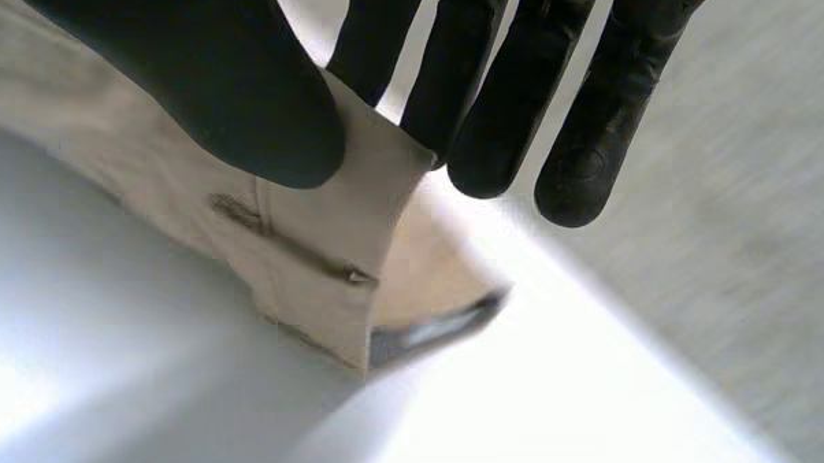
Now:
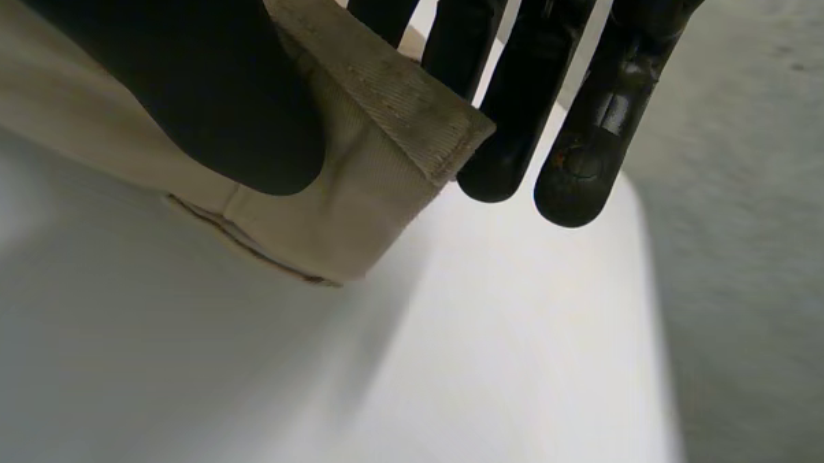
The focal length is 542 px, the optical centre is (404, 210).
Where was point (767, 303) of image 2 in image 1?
out of view
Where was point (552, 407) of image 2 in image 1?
out of view
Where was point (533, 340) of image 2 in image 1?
out of view
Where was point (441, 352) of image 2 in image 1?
out of view
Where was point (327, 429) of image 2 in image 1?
out of view
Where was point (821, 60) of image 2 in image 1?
out of view
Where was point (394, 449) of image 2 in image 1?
out of view
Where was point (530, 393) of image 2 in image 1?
out of view
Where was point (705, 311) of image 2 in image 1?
out of view
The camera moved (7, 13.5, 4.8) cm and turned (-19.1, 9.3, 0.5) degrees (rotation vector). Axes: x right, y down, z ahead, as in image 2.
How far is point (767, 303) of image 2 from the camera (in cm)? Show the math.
In image 1: out of view, so can't triangulate
Estimated depth ~ 70.0 cm
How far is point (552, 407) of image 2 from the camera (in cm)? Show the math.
In image 1: out of view, so can't triangulate
Estimated depth ~ 31.8 cm
